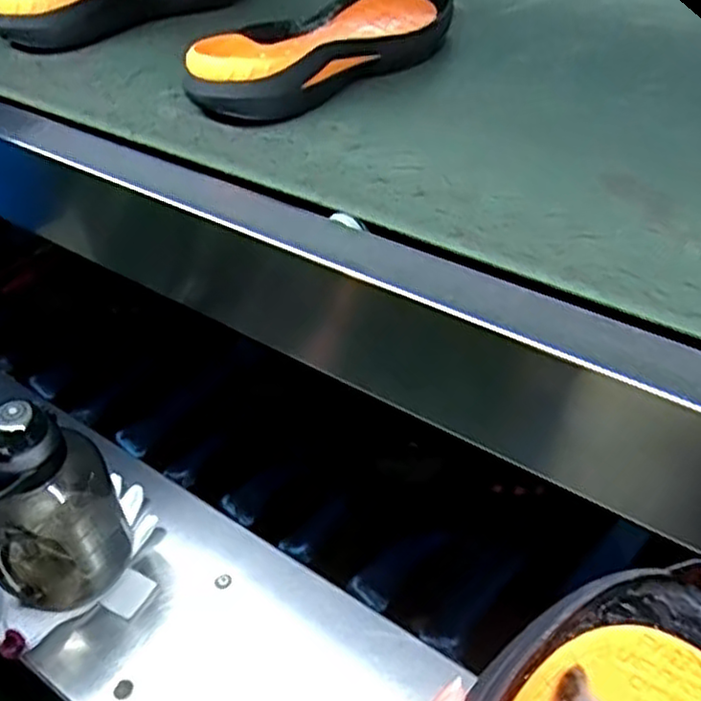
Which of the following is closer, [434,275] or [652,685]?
[652,685]

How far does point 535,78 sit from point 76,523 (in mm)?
562

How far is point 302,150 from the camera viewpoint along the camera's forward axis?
526mm

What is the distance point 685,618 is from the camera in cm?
29.6

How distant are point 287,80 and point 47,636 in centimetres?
54.5

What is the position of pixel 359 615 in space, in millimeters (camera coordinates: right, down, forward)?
(9, 256, 684)

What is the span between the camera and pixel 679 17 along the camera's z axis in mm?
670

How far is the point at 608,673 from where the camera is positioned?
0.29 meters

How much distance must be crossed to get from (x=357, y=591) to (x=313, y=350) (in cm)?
26.1

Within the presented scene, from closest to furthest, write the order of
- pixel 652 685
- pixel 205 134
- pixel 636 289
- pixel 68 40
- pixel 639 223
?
pixel 652 685 → pixel 636 289 → pixel 639 223 → pixel 205 134 → pixel 68 40

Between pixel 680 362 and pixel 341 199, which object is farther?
pixel 341 199

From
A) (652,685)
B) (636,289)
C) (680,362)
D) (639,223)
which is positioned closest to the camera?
(652,685)

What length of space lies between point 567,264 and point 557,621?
20.8 centimetres

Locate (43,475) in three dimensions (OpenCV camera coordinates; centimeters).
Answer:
(-25.9, 10.5, 59.2)

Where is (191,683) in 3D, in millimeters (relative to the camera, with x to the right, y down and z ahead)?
(-155, 324, 682)

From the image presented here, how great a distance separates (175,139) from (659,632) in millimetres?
454

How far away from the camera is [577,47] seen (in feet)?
2.09

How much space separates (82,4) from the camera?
0.65m

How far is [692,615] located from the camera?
29.7 cm

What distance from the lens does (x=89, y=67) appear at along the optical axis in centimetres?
63.8

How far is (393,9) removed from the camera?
26.34 inches

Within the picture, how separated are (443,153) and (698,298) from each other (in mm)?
205

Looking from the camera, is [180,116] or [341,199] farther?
[180,116]
